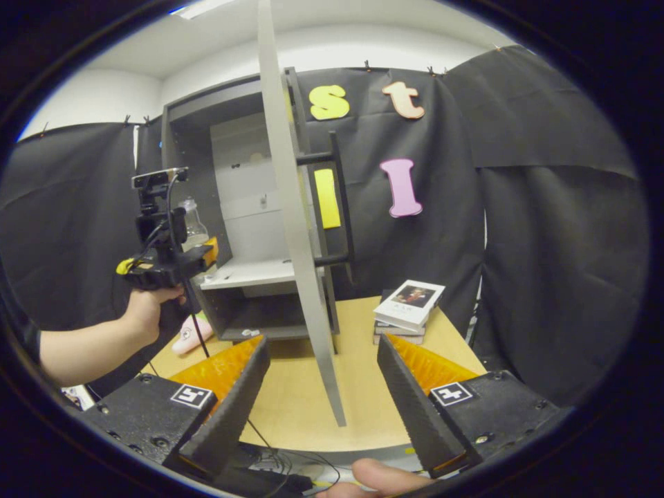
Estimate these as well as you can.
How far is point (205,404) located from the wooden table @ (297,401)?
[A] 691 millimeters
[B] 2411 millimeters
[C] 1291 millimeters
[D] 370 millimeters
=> D
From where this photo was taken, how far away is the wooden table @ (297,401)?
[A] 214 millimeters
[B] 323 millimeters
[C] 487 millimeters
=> B
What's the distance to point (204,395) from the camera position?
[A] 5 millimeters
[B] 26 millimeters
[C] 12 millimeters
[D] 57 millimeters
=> D
